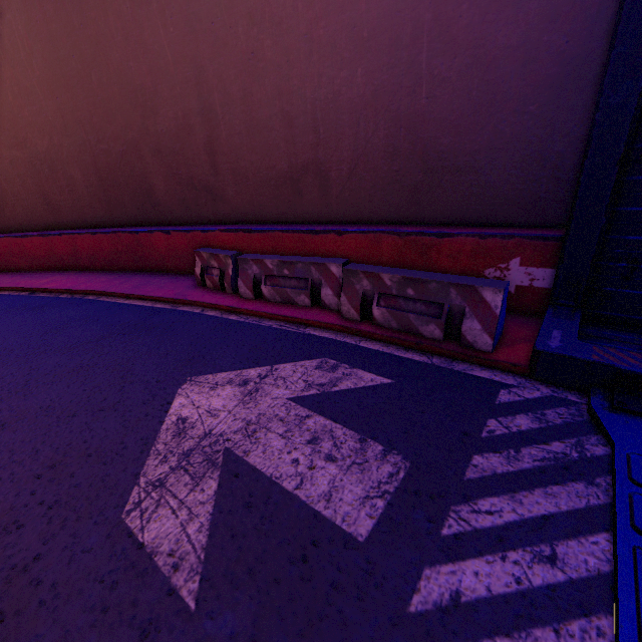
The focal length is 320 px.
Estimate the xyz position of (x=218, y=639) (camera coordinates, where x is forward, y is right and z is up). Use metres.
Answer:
(2.02, -0.65, -2.01)

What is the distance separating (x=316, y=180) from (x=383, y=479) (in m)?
6.10

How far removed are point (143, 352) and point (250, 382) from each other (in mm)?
2350

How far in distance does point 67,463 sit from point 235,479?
192 centimetres

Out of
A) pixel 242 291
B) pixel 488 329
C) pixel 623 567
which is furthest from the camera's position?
pixel 242 291

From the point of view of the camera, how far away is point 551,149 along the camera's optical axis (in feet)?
15.5

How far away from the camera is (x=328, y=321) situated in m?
5.66

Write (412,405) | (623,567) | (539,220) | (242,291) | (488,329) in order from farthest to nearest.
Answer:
(242,291) → (539,220) → (488,329) → (412,405) → (623,567)

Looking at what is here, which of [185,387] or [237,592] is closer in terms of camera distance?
[237,592]

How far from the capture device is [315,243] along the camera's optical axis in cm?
698

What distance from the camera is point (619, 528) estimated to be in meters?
2.32

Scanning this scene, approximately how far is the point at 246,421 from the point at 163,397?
1.38 m

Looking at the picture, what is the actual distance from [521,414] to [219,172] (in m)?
8.16

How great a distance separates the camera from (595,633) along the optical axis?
1894mm

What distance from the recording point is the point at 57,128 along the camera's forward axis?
9406mm

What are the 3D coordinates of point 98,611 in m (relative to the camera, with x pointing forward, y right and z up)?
(2.21, -1.53, -2.00)

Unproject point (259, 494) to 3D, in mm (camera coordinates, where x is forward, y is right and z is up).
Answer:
(2908, -559, -1568)

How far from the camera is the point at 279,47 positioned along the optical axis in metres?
6.21

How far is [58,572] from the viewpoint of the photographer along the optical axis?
8.07 ft

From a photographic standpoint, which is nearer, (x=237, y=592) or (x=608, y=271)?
(x=237, y=592)

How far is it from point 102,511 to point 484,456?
11.6ft

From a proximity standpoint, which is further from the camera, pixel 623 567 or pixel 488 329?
pixel 488 329

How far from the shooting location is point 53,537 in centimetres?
272
